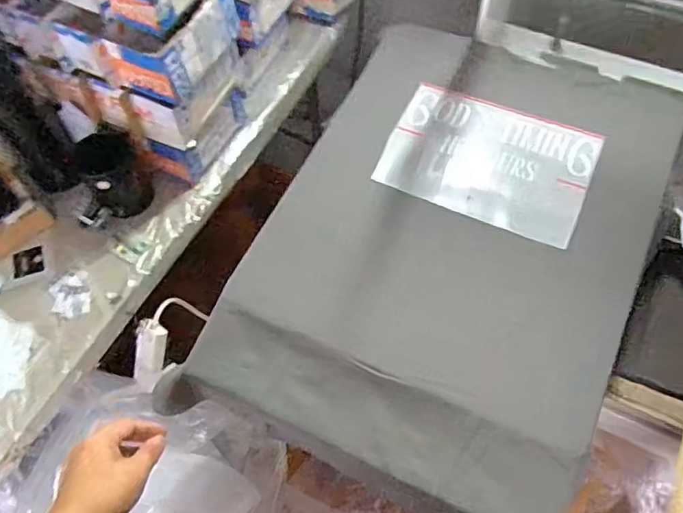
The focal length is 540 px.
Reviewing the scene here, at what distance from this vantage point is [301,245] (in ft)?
2.096

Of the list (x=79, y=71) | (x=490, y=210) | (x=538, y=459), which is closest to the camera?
(x=538, y=459)

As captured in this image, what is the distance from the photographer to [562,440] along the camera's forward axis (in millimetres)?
503

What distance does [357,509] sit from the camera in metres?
1.313

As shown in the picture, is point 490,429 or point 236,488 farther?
point 236,488

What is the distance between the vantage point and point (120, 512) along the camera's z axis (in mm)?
465

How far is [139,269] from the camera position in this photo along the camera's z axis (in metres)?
0.788

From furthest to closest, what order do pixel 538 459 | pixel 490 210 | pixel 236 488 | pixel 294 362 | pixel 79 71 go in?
1. pixel 236 488
2. pixel 79 71
3. pixel 490 210
4. pixel 294 362
5. pixel 538 459

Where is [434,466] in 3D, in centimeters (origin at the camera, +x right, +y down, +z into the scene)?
(9.2, 20.7, 51.0)

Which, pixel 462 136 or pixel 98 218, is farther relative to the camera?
pixel 98 218

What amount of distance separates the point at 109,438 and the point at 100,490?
0.242 ft

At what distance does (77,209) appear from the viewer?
2.719 ft

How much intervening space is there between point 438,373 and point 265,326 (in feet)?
0.628

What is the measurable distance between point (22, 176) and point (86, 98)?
0.519 feet

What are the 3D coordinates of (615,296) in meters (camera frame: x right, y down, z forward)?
(0.297, 0.045, 0.576)

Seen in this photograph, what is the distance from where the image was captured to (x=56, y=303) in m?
0.769

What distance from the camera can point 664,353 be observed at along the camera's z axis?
65.8 cm

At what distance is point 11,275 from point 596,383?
0.802m

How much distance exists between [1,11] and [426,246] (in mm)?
644

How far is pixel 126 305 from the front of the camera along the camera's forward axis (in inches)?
30.44

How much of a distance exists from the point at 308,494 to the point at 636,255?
1.019 metres

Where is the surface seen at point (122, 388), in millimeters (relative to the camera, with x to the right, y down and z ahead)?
(-354, 215, 857)

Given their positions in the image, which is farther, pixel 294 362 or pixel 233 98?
pixel 233 98
